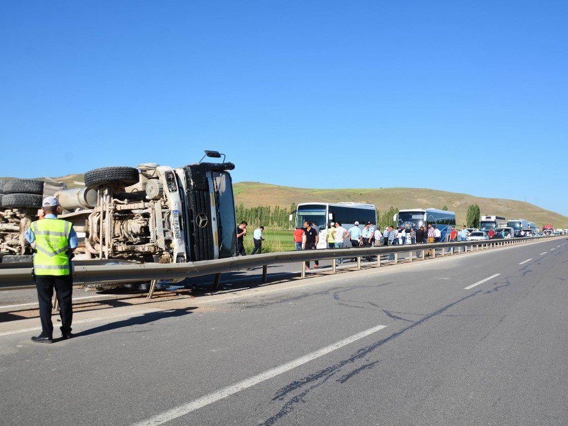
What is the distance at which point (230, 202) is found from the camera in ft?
38.5

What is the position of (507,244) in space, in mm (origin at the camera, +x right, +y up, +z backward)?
(23365, -3312, -52948)

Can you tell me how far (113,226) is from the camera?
10535mm

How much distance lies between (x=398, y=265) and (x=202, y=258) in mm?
11116

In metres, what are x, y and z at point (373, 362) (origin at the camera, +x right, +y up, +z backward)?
(0.98, -1.65, -5.57)

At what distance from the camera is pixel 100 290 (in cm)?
1094

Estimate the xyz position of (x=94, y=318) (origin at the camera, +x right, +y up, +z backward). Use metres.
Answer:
(-2.83, -1.58, -7.63)

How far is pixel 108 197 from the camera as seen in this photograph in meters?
10.5

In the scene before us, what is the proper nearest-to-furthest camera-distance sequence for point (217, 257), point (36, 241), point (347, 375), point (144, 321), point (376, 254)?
point (347, 375), point (36, 241), point (144, 321), point (217, 257), point (376, 254)

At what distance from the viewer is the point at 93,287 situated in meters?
10.9

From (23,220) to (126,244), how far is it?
4.02 metres

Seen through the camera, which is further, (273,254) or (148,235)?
(273,254)

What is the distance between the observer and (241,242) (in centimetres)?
1917

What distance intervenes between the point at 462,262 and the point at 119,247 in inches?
665

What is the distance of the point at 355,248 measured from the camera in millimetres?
17247

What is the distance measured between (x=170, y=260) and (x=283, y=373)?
5.69 m

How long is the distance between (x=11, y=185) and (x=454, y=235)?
3249cm

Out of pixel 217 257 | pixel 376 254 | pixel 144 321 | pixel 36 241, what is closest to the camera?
pixel 36 241

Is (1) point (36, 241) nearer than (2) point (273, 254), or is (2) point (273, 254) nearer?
(1) point (36, 241)

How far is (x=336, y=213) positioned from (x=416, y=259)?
23.7ft

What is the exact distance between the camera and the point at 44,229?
6.10m

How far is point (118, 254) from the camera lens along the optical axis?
10589 mm
